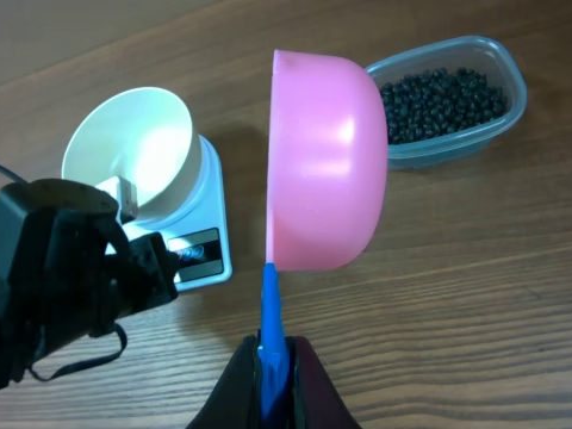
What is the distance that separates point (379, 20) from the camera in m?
0.533

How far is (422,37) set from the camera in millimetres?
505

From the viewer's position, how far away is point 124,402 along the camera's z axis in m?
0.427

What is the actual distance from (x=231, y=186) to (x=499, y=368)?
1.136 ft

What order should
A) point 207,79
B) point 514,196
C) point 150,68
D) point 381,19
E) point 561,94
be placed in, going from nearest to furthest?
1. point 514,196
2. point 561,94
3. point 381,19
4. point 207,79
5. point 150,68

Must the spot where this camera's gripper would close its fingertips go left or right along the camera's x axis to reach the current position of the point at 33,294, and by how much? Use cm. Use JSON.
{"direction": "left", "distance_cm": 15.8}

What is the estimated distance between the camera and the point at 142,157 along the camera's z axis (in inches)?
19.61

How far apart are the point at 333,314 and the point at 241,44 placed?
16.65 inches

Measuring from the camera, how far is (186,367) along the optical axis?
0.423 m

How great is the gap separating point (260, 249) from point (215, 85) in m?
0.272

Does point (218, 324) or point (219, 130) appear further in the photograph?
point (219, 130)

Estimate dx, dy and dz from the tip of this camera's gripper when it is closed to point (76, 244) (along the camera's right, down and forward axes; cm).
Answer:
(-13.5, -1.5, 15.6)

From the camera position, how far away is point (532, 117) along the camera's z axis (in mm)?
427

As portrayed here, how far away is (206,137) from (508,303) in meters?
0.409

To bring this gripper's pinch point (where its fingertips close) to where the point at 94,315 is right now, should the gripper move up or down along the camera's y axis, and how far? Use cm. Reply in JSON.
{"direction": "down", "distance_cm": 4.1}

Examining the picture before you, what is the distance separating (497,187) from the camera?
409 mm

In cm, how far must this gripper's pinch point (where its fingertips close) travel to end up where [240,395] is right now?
3.1

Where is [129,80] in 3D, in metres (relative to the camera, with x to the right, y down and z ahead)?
(-0.257, -0.220, 0.624)

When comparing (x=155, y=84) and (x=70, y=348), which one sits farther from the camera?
(x=155, y=84)

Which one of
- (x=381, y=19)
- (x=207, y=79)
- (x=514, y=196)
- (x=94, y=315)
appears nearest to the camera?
(x=94, y=315)

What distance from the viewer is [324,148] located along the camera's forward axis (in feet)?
0.314

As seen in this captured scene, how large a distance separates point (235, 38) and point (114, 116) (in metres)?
0.235

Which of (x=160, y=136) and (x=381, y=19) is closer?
(x=160, y=136)

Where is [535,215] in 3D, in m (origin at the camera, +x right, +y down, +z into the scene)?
(0.249, 0.001, 0.389)

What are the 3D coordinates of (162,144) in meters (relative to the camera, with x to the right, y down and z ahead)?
(-0.160, -0.090, 0.496)

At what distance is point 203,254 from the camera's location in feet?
1.465
